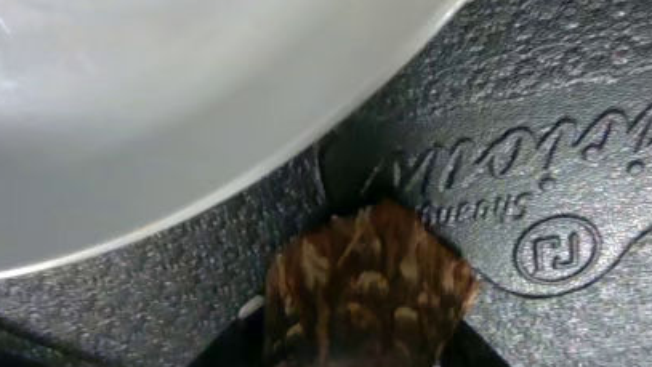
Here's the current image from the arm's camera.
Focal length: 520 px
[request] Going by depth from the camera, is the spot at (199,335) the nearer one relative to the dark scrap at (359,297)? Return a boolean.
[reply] false
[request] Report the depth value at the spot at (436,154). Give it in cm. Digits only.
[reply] 8.1
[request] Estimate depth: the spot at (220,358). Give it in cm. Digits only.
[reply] 7.8
